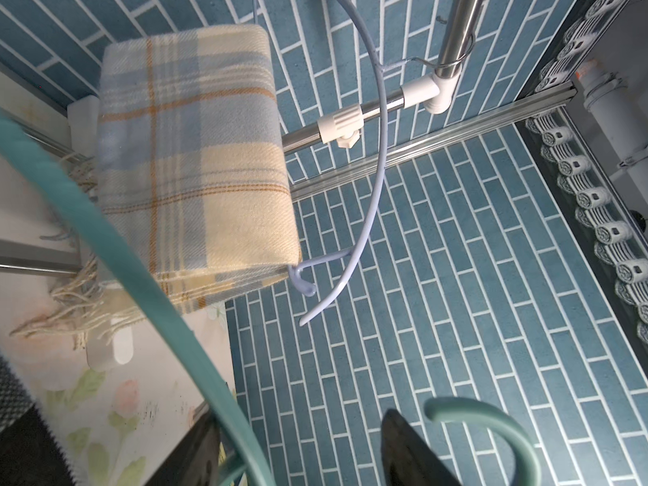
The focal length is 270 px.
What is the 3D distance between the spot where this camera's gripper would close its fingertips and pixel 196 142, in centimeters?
25.8

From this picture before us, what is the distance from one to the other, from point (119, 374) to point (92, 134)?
33.7 cm

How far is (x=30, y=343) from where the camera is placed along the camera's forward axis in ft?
0.887

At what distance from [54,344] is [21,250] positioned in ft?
0.363

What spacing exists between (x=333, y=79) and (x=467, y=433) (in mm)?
716

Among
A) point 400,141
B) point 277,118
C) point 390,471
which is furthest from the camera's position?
point 400,141

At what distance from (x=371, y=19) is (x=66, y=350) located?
2.004 ft

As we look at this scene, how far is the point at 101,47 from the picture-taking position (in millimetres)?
365

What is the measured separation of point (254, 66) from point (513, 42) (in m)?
0.537

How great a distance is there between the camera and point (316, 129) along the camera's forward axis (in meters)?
0.328

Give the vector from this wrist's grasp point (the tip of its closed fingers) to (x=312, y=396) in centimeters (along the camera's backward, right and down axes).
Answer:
(-56.3, -2.3, 30.1)

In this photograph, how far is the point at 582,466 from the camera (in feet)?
1.747

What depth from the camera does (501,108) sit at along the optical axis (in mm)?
729

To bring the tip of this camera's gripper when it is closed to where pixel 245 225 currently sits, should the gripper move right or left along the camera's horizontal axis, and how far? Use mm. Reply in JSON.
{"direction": "left", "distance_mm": 64}

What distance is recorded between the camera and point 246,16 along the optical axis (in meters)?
0.391

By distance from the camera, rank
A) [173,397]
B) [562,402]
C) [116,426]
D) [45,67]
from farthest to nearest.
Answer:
1. [562,402]
2. [173,397]
3. [45,67]
4. [116,426]

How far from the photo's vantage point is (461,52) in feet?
0.908

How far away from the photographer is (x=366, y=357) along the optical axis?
65.5 centimetres

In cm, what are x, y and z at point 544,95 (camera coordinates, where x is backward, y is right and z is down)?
(-71.4, 51.3, -32.1)

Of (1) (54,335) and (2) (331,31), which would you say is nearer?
(1) (54,335)

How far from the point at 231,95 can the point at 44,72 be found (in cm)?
32.6

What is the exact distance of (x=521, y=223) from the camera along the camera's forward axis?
67.0 centimetres

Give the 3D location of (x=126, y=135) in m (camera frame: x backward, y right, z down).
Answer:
(-0.277, -0.210, -0.106)

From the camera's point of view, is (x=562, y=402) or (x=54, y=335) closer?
(x=54, y=335)

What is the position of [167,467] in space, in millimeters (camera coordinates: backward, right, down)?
(-61, -39, 52)

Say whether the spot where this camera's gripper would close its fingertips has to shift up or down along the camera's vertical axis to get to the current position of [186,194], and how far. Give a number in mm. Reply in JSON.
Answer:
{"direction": "up", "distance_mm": 99}
